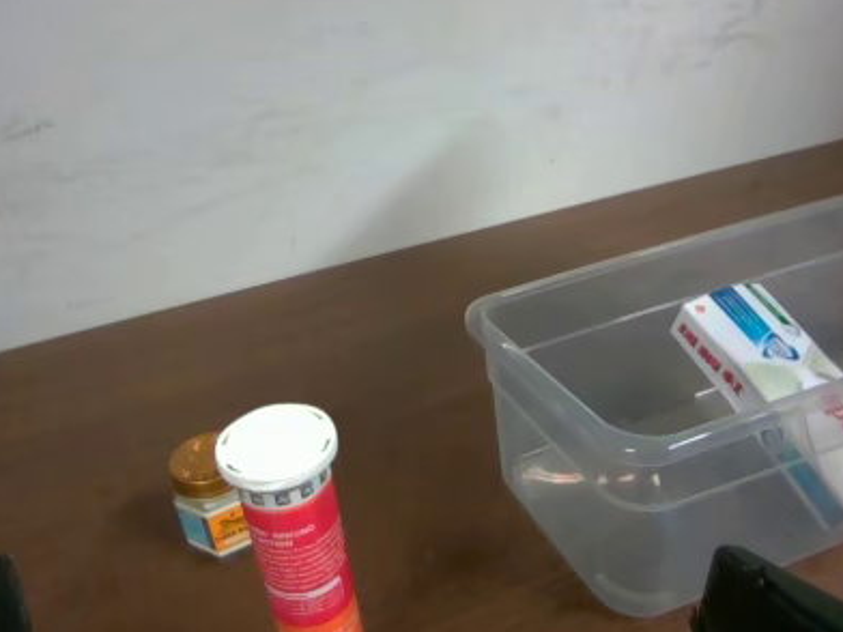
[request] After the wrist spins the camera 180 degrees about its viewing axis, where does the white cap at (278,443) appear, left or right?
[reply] right
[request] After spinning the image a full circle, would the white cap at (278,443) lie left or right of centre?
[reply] left
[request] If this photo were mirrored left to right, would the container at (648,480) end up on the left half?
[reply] yes
